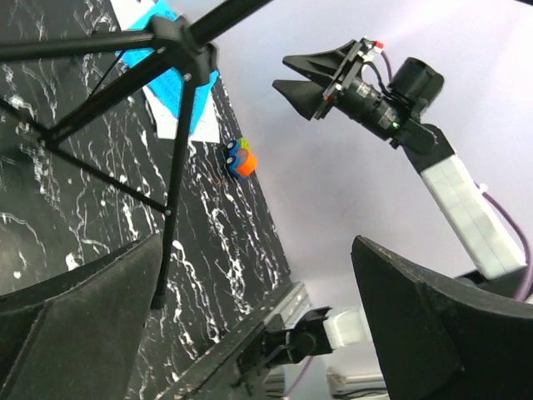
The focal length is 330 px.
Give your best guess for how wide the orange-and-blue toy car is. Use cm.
6.7
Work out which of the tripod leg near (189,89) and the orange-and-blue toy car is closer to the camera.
tripod leg
